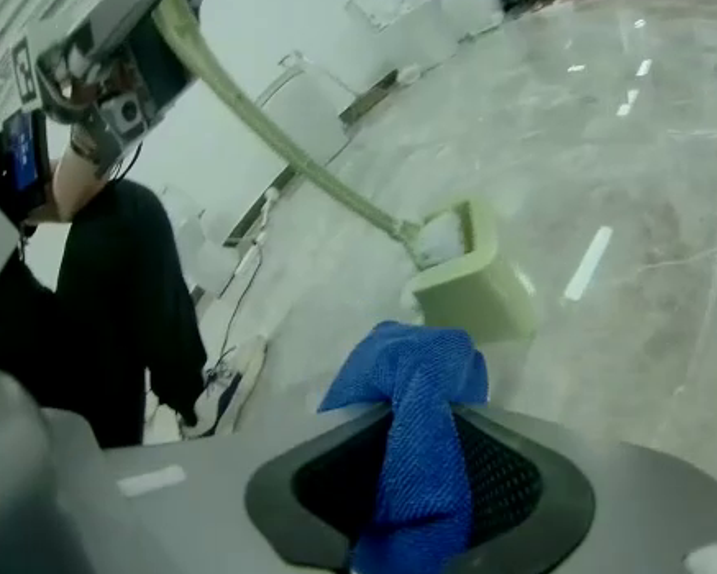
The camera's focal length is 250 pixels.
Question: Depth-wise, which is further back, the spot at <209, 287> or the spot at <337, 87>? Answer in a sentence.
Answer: My answer is the spot at <337, 87>.

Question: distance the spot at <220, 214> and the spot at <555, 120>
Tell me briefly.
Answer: Straight line: 2.02 metres.

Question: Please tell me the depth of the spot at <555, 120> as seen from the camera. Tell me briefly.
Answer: Depth: 0.26 metres.

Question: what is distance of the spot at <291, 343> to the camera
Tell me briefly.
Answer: Somewhere near 0.47 metres.

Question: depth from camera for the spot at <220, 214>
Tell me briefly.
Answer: Close to 1.77 metres.

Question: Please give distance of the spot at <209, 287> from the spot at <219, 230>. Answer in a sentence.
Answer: It comes to 0.70 metres.

